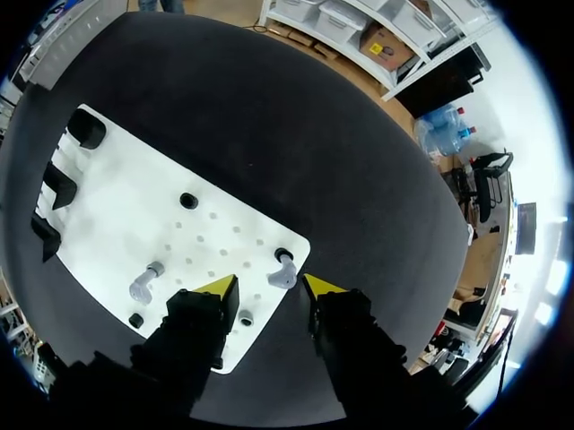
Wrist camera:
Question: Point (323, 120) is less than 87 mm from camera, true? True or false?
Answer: false

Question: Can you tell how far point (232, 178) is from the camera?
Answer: Estimated at 14.1 cm.

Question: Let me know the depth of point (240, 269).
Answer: Somewhere near 13.6 cm.

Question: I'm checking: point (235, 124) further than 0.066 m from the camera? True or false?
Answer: true

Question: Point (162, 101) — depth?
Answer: I'd say 13.1 cm.

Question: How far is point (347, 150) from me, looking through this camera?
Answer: Looks like 16.4 cm.

